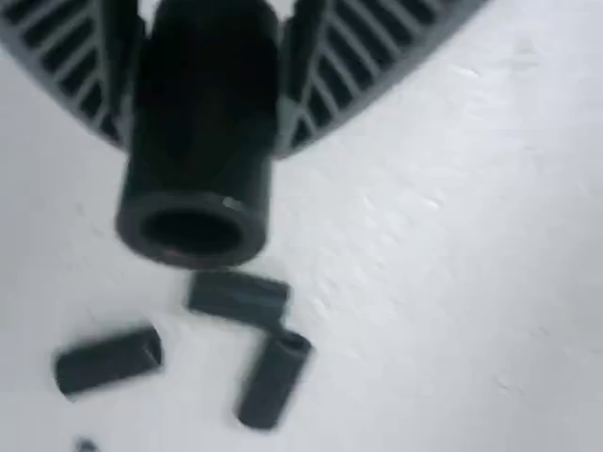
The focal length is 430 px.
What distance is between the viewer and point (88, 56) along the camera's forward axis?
5.4cm

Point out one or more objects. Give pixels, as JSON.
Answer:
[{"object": "black sleeve", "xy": [196, 188]}]

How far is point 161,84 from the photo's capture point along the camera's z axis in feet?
0.189

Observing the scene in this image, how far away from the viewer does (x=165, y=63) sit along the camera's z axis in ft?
0.192

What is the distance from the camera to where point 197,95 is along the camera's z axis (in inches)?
2.23

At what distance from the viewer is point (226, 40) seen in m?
0.059
